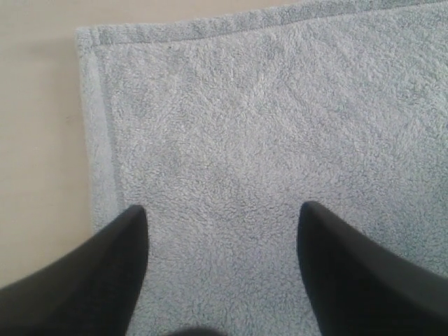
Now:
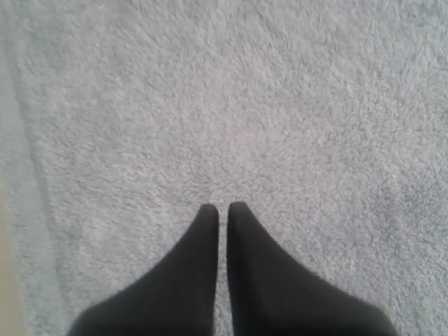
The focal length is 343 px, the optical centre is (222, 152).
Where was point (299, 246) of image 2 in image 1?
hidden
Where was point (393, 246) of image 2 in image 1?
hidden
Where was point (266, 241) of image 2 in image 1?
on the gripper
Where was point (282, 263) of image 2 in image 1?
on the gripper
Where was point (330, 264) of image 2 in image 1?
hidden
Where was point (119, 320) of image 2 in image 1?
on the gripper
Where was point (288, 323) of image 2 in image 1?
on the gripper
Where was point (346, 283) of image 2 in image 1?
hidden
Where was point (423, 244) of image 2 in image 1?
hidden
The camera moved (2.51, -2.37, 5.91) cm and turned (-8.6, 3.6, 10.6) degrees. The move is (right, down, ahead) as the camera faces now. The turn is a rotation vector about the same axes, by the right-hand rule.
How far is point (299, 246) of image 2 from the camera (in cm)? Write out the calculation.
Match in image 1: hidden, so can't triangulate
Estimated depth ≈ 19.2 cm
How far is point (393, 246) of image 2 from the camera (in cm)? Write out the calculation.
Match in image 1: hidden, so can't triangulate
Estimated depth ≈ 19.5 cm
